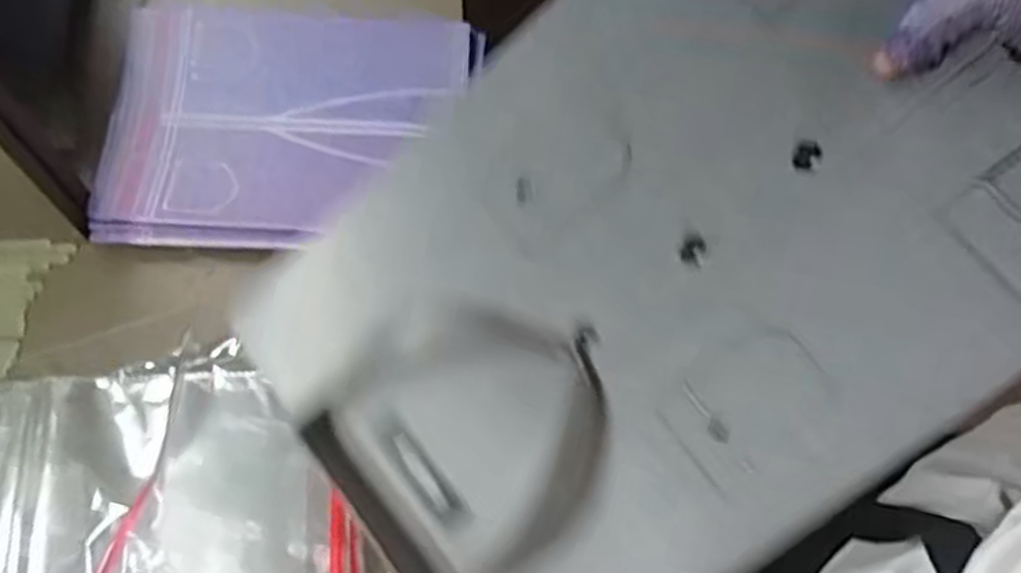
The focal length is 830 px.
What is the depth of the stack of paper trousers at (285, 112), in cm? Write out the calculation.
Edges: (124, 44), (480, 61)
Real size ≈ 29.2 cm
Size in pixels = √((480 − 124)² + (61 − 44)²) = 356 px
Distance = focal length × real size / size in pixels = 830 × 29.2 / 356 = 68.1 cm
